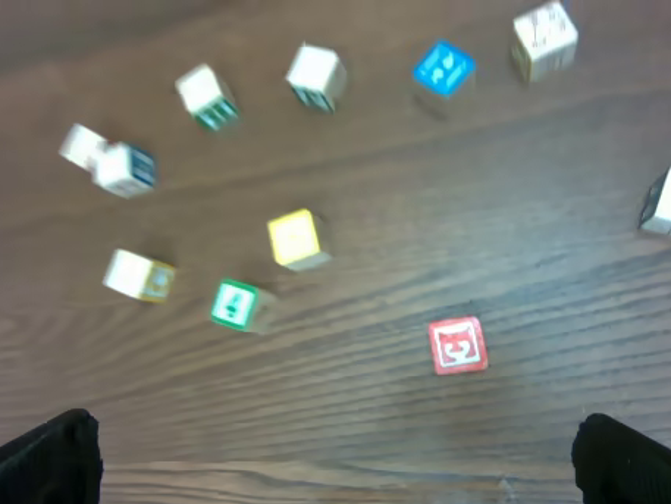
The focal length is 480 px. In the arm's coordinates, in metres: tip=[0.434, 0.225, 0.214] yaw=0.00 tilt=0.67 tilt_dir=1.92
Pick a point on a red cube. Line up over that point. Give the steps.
Red cube: pixel (458, 346)
Where the gripper would land: (439, 383)
Gap right in the picture ≈ 0.015 m
Gap up in the picture ≈ 0.023 m
Picture right, in the arm's axes = (cos(yaw), sin(yaw)) = (cos(0.00), sin(0.00)) = (1.000, 0.000)
Picture up, in the arm's axes = (-sin(yaw), cos(yaw)) = (0.000, 1.000)
Move = gap right * picture right + gap up * picture up = 0.015 * (1.000, 0.000) + 0.023 * (0.000, 1.000) = (0.015, 0.023) m
Goal = tip + move = (0.434, 0.225) + (0.015, 0.023) = (0.449, 0.248) m
Distance to move = sqrt(0.015^2 + 0.023^2) = 0.027 m
Lined up already (within 0.02 m)? 0.027 >= 0.02, so no
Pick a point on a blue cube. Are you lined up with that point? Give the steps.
Blue cube: pixel (442, 66)
Where the gripper would land: (439, 383)
Gap right in the picture ≈ 0.010 m
Gap up in the picture ≈ 0.202 m
Picture right, in the arm's axes = (cos(yaw), sin(yaw)) = (cos(0.00), sin(0.00)) = (1.000, 0.000)
Picture up, in the arm's axes = (-sin(yaw), cos(yaw)) = (0.000, 1.000)
Move = gap right * picture right + gap up * picture up = 0.010 * (1.000, 0.000) + 0.202 * (0.000, 1.000) = (0.010, 0.202) m
Goal = tip + move = (0.434, 0.225) + (0.010, 0.202) = (0.444, 0.427) m
Distance to move = sqrt(0.010^2 + 0.202^2) = 0.202 m
Lined up (within 0.02 m)? 0.202 >= 0.02, so no
